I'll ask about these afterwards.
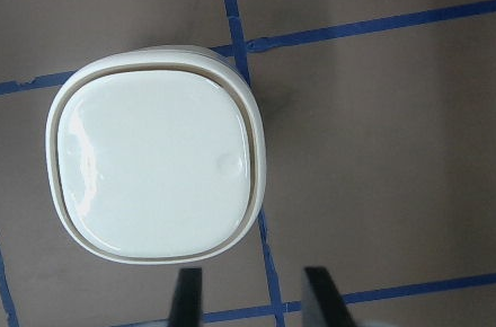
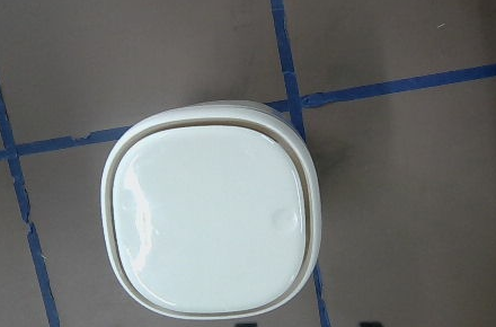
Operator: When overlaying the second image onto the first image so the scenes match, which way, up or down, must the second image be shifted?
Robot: up
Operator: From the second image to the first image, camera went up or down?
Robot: down
